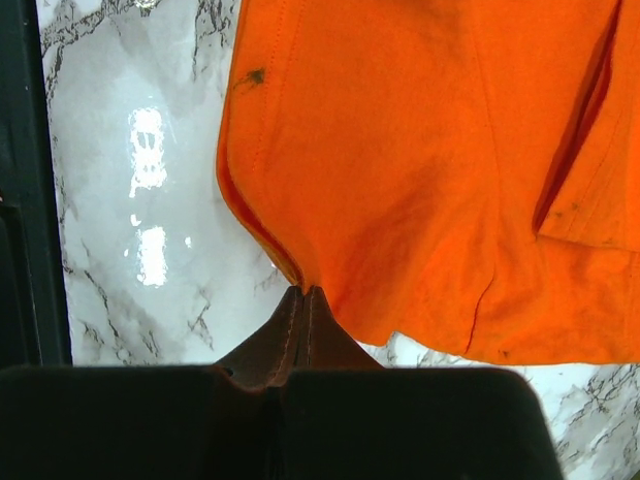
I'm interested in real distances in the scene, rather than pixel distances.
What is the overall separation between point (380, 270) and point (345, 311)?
1.06 inches

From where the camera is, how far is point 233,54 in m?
0.159

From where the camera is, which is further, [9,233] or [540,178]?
[540,178]

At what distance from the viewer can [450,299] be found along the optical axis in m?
0.205

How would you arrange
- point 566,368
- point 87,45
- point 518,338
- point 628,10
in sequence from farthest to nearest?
point 566,368 → point 518,338 → point 628,10 → point 87,45

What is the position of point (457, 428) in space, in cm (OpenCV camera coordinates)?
(1.1, 1.5, 3.1)

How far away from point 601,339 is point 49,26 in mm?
305

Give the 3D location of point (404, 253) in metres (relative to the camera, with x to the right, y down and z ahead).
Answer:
(0.040, 0.006, 0.191)

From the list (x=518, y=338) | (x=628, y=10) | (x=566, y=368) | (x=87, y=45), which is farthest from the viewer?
(x=566, y=368)

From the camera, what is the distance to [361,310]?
0.650ft

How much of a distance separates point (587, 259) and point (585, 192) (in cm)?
4.5

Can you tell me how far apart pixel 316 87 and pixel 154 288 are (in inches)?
4.59

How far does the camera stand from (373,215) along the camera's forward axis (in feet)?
0.627

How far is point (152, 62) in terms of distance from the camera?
0.156 metres

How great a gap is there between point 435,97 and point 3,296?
206 millimetres

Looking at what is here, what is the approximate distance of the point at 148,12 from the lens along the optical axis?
0.494 feet

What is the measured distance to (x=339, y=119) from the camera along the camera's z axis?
0.569 ft

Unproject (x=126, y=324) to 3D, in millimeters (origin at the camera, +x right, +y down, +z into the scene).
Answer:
(-93, 41, 193)

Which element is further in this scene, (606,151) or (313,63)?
(606,151)

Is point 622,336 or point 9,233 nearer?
point 9,233

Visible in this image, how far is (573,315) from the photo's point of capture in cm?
22.7

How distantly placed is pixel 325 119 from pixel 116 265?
11.4 cm

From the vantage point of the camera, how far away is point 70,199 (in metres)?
0.169
